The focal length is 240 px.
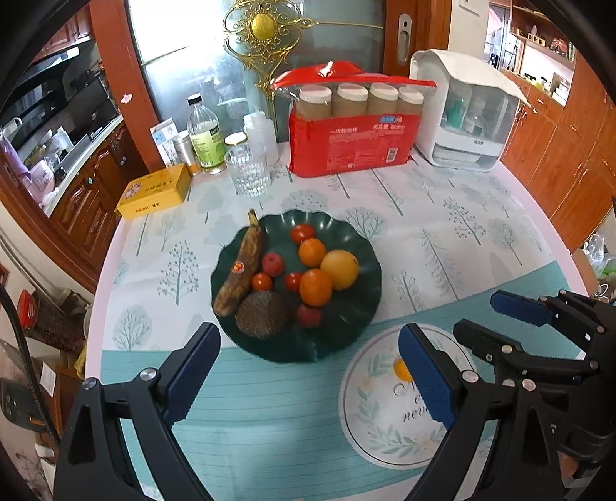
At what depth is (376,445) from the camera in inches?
8.48

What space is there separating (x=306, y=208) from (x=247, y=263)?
0.16 metres

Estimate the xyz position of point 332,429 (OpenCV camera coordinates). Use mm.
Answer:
(30, 202, 232)

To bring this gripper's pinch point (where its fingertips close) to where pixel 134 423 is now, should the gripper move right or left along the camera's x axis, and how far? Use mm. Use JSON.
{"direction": "left", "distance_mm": 51}

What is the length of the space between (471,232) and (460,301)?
0.533 feet

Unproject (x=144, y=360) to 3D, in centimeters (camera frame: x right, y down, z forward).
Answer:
(-25.1, 15.2, 27.9)

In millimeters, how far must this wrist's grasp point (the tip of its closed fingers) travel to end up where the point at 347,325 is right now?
175

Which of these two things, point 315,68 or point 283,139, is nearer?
point 315,68

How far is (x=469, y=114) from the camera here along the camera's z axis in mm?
371

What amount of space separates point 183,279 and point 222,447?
266mm

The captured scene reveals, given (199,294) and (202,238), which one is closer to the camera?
(199,294)

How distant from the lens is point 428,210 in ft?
1.36

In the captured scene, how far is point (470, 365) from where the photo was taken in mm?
256

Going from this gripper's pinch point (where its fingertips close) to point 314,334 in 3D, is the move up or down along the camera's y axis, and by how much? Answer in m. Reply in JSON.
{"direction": "down", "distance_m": 0.059}

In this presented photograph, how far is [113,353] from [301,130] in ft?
1.67

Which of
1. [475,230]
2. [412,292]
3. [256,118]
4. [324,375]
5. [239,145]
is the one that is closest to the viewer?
[324,375]

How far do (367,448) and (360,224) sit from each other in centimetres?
34.4

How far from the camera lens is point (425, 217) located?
0.41 meters

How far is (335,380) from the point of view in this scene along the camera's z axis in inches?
10.50

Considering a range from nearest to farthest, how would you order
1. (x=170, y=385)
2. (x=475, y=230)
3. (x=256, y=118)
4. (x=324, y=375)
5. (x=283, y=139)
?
(x=170, y=385) < (x=324, y=375) < (x=475, y=230) < (x=256, y=118) < (x=283, y=139)

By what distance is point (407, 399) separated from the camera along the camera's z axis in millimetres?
244

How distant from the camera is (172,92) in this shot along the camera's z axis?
40.4cm

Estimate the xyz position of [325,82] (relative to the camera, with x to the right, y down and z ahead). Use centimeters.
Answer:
(3.1, -29.6, 31.0)

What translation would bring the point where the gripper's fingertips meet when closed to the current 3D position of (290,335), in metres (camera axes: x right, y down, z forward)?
(-0.021, 0.061, 0.164)

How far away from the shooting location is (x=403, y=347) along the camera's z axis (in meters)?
0.10

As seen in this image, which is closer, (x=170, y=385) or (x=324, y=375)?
(x=170, y=385)

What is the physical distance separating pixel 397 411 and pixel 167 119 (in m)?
0.76
